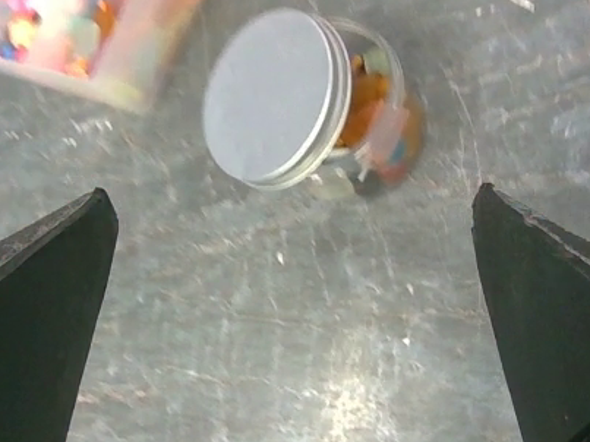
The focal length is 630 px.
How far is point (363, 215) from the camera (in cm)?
32.6
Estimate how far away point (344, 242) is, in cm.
32.6
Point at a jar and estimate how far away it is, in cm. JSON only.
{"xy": [312, 109], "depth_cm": 27.2}
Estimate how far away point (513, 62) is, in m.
0.321
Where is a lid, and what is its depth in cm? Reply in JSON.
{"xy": [281, 78], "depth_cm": 28.8}
